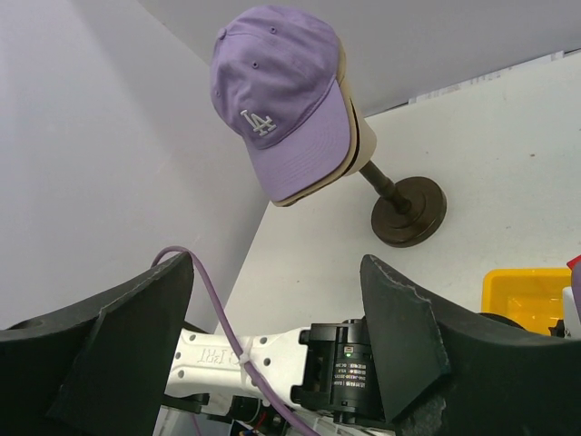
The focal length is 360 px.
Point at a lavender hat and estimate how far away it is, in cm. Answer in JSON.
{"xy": [275, 63], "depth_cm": 41.1}
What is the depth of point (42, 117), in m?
0.773
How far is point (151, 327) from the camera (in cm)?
10.7
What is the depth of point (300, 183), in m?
0.449
